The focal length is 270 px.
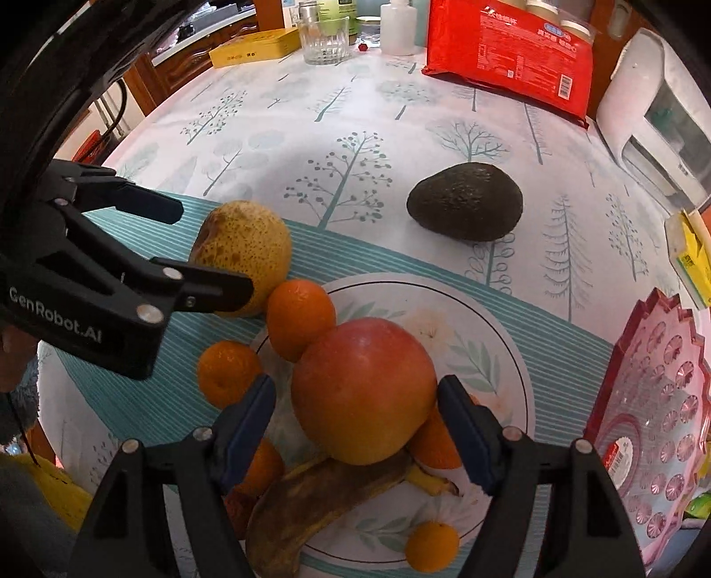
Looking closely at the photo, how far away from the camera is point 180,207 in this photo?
15.6 cm

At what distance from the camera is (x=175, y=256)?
19.2cm

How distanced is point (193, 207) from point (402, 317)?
210 mm

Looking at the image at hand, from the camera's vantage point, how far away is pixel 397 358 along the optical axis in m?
0.094

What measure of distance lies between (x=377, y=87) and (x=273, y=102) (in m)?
0.135

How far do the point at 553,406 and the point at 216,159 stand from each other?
0.377 metres

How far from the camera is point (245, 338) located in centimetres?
16.9

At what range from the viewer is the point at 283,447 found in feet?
0.480

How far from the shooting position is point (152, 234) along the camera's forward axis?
203 millimetres

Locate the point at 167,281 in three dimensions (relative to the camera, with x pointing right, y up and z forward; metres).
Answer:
(-0.058, 0.008, 0.069)

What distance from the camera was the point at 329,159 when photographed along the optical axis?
0.219 meters

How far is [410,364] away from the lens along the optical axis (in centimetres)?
9.5

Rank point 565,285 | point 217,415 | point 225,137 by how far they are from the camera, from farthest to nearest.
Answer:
point 225,137, point 565,285, point 217,415

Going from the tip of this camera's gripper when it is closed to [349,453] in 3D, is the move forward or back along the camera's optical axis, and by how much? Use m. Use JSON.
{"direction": "back", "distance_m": 0.039}

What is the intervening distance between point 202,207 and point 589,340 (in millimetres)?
355

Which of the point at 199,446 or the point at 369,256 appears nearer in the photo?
the point at 199,446

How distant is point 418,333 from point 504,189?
112mm

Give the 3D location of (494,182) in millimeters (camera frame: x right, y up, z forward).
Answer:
(90, 80, 148)

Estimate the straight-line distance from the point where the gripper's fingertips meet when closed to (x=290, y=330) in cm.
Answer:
4.2

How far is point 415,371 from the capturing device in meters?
0.095

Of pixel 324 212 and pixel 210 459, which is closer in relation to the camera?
pixel 210 459

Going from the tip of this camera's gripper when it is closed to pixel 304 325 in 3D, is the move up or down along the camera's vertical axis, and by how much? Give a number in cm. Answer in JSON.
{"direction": "up", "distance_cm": 2.7}

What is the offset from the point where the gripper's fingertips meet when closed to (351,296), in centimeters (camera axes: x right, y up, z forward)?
(-0.4, 4.3, 4.8)

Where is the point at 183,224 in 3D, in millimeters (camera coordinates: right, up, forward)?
(-157, 74, 203)

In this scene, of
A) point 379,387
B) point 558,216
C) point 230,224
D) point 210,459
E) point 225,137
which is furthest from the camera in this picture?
point 225,137

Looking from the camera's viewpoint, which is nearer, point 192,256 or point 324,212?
point 192,256

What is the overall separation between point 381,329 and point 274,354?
0.295ft
